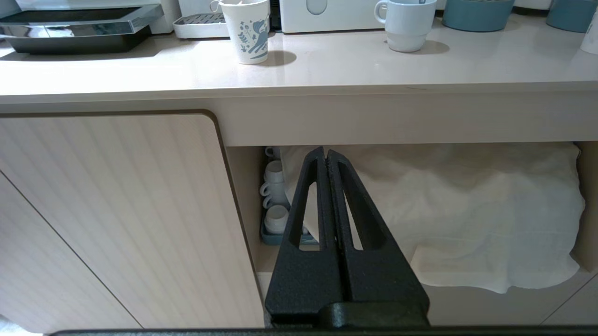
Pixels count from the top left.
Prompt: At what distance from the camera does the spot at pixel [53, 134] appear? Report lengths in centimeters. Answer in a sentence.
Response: The z-distance from the camera to the spot at pixel [53, 134] is 49.6 cm.

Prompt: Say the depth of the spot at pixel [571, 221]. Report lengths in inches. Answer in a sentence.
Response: The estimated depth of the spot at pixel [571, 221] from the camera is 28.9 in.

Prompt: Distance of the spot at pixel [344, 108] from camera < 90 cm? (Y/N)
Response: Y

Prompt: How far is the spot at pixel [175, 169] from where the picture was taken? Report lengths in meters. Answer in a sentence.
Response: The distance from the camera to the spot at pixel [175, 169] is 0.532 m.

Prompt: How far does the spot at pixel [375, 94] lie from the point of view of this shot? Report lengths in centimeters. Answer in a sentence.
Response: Relative to the camera, the spot at pixel [375, 94] sits at a depth of 44.2 cm.

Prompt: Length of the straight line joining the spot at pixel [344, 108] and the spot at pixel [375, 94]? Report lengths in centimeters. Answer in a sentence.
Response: A string stretched from the spot at pixel [344, 108] to the spot at pixel [375, 94] would measure 4.9 cm.

